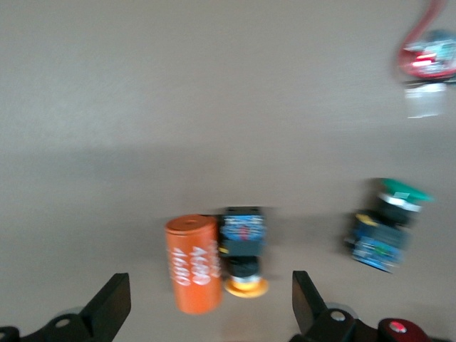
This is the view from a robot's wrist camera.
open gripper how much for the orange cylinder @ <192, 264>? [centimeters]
Something like 4.5 centimeters.

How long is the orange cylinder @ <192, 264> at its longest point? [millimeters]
I'd put the orange cylinder @ <192, 264> at 91 millimeters.

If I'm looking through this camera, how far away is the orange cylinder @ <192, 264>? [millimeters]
Close to 243 millimeters.

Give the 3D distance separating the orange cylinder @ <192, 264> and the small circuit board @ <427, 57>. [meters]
About 0.265 meters.

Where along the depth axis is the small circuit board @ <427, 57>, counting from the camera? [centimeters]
Estimated at 22.7 centimeters.

